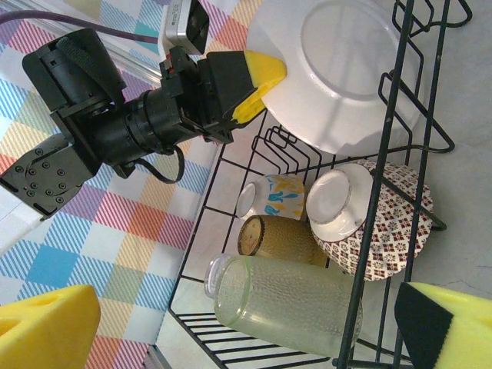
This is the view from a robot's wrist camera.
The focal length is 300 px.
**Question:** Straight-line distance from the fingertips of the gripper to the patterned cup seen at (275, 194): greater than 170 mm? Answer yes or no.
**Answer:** yes

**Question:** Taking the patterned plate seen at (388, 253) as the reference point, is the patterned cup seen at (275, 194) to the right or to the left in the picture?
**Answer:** left

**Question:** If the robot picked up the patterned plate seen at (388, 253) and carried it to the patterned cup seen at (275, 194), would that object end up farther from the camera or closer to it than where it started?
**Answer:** farther

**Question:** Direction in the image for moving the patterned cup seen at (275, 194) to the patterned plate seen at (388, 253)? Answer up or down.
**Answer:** down

